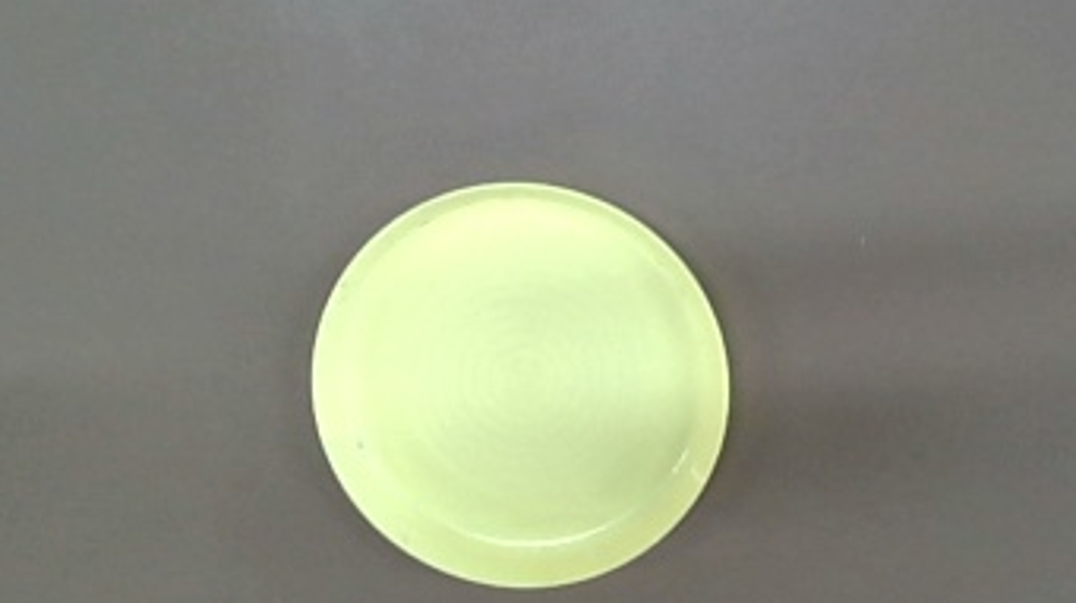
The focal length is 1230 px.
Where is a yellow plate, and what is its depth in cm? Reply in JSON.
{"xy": [519, 352], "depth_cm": 55.1}
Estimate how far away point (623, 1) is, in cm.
52.9
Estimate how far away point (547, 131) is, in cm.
53.9
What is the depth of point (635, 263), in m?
0.54
